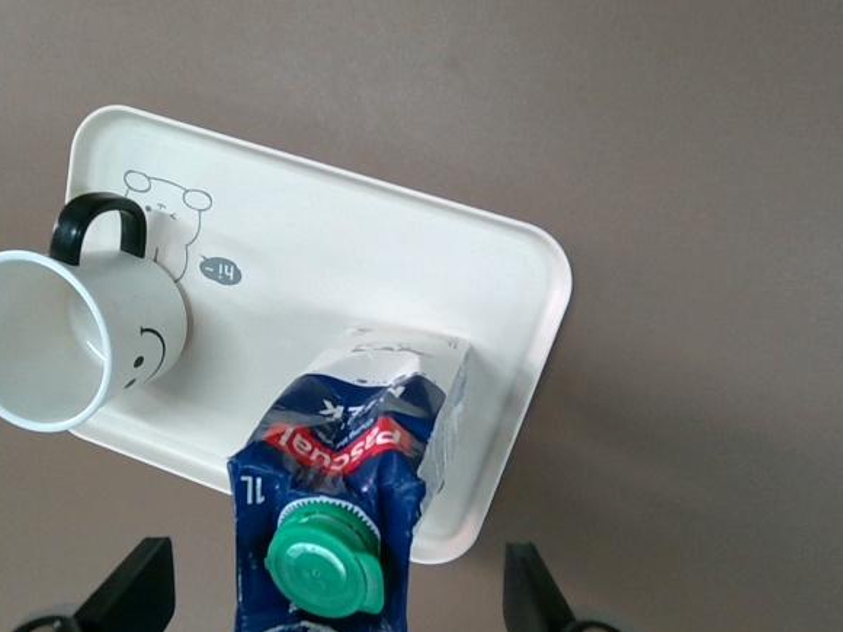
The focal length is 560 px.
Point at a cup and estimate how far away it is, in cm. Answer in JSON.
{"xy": [60, 333], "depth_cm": 35.7}
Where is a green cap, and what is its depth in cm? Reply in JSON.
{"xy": [321, 560], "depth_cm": 15.3}
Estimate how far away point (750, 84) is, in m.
0.276
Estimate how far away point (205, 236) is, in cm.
34.6
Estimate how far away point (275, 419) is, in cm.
19.4
